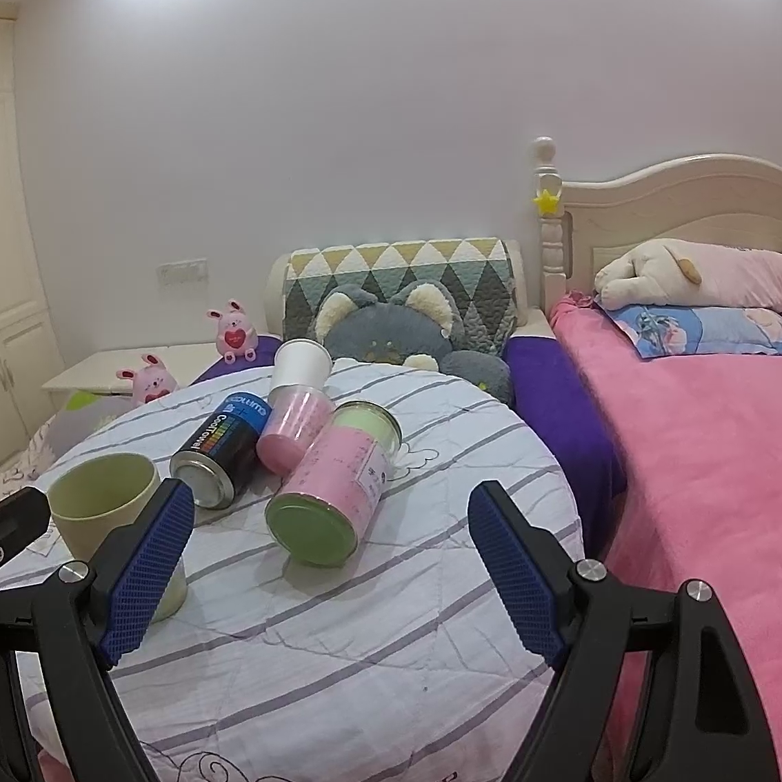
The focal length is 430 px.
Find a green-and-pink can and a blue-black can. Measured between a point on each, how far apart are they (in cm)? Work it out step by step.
Green-and-pink can: pixel (322, 511), depth ~ 24.8 cm
Blue-black can: pixel (215, 461), depth ~ 32.5 cm
Offset across the image ~ 8.7 cm
Depth offset = 32.5 - 24.8 = 7.7 cm
Total distance = sqrt(offset across the image**2 + depth offset**2) = sqrt(8.7**2 + 7.7**2) = 11.6 cm
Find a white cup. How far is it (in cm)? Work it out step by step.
Pixel: (303, 361)
Opposite edges: (274, 366), (332, 362)
Size in pixels = sqrt((332 - 274)**2 + (366 - 362)**2) = 58 px
True size ~ 6.9 cm
Depth = focal length * true size / size in pixels = 430 * 6.9 / 58 = 51.2 cm
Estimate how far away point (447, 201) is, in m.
1.136
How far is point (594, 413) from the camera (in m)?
0.615
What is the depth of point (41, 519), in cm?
11.8
